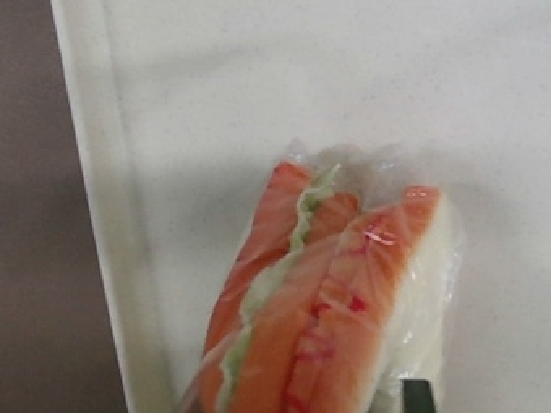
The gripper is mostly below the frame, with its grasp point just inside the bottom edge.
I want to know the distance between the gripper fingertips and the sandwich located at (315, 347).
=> I estimate 3.9 cm.
